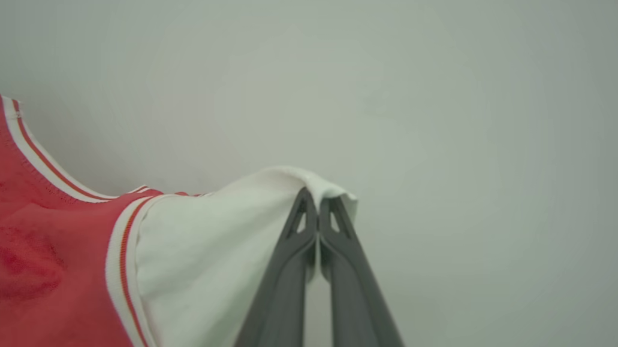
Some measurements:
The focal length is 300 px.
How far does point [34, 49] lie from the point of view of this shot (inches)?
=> 11.9 inches
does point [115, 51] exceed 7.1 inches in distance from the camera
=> Yes
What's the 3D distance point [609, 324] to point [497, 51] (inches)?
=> 13.0 inches
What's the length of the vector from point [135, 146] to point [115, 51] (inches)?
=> 3.8 inches
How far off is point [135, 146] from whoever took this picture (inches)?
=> 12.4 inches
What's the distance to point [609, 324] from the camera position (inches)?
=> 11.6 inches
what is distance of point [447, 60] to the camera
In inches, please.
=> 9.4 inches
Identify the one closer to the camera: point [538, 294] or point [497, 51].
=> Point [497, 51]
